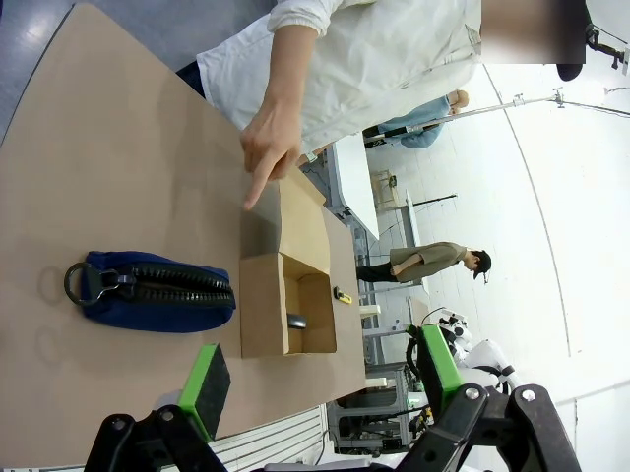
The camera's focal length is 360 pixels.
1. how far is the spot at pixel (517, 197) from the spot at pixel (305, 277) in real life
Roughly 3.9m
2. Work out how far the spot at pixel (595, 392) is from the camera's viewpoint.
Roughly 2.9m
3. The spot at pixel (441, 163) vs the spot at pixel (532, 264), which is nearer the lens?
The spot at pixel (532, 264)
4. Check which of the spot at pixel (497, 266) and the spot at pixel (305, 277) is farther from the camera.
The spot at pixel (497, 266)
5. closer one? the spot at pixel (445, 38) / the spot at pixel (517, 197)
The spot at pixel (445, 38)
